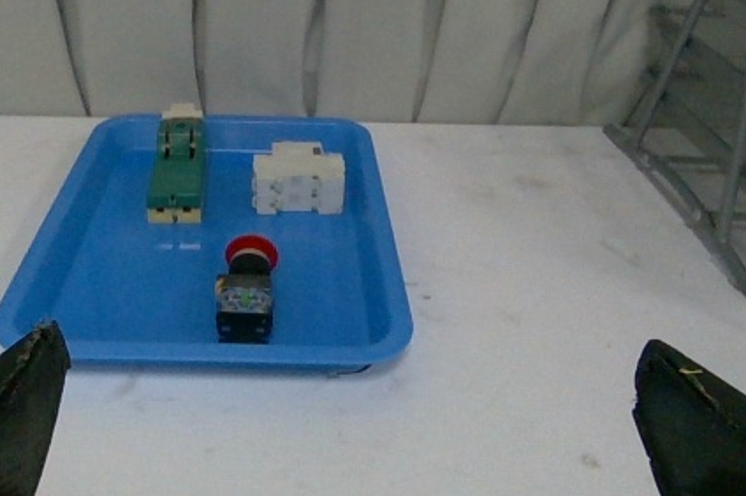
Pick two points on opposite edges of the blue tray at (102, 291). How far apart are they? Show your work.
True span: about 25.9 cm
Edges: (38, 235), (395, 245)
Span in pixels = sqrt((395 - 38)^2 + (245 - 235)^2) = 357 px
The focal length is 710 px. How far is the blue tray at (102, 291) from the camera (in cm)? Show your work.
Distance = focal length * true span / span in pixels = 710 * 25.9 / 357 = 51.5 cm
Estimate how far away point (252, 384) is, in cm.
43.6
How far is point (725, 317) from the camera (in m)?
0.503
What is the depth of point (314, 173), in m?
0.597
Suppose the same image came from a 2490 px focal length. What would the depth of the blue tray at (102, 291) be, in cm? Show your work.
Distance = focal length * true span / span in pixels = 2490 * 25.9 / 357 = 180.6 cm
